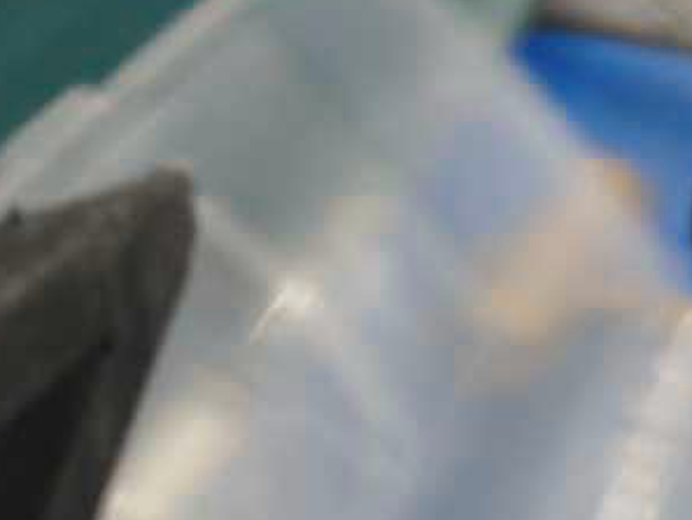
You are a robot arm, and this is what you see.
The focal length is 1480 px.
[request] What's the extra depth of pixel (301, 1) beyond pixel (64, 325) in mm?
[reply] 323mm
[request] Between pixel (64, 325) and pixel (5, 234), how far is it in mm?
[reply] 12mm
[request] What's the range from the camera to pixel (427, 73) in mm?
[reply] 482mm
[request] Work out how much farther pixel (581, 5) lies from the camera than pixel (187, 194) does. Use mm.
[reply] 598mm
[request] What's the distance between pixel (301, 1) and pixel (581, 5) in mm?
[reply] 343mm
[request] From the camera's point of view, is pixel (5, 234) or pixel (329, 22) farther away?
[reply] Pixel (329, 22)
